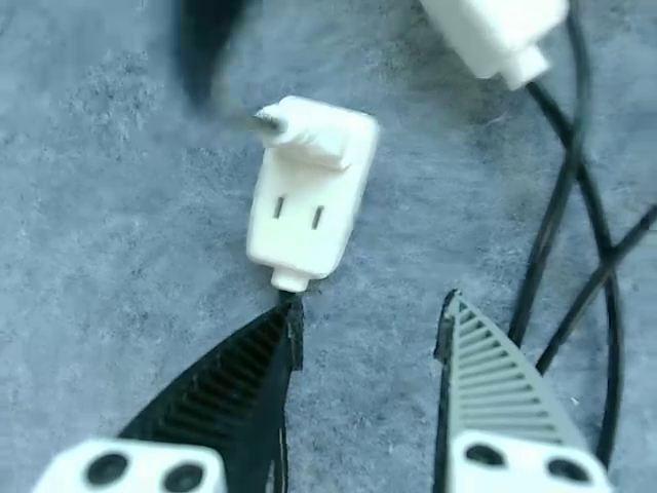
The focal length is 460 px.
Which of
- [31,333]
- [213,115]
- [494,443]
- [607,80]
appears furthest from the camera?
[31,333]

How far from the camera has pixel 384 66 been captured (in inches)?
5.49

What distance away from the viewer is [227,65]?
0.489ft

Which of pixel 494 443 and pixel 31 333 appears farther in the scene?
pixel 31 333

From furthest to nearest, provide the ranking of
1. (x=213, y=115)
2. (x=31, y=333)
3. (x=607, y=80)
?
(x=31, y=333), (x=213, y=115), (x=607, y=80)

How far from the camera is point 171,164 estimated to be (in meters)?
0.159

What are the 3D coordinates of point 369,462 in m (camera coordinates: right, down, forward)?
(0.014, 0.074, 0.160)

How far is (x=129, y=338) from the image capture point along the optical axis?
0.173 metres

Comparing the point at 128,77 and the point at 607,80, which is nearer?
the point at 607,80

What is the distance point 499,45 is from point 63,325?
17.5 centimetres

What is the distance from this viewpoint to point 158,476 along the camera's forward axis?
0.071m

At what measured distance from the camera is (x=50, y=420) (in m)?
0.186

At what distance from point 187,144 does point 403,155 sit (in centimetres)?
7.2

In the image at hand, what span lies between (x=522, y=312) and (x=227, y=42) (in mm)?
124

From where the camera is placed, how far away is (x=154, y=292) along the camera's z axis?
16.8 centimetres

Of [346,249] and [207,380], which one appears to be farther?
[346,249]

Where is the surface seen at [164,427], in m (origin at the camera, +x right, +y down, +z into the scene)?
(-0.029, 0.032, 0.083)

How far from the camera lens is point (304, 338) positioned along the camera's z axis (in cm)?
15.8

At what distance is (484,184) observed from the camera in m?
0.139

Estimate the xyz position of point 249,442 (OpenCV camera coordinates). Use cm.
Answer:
(-1.5, 3.6, 8.6)

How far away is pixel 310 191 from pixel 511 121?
6.2 centimetres
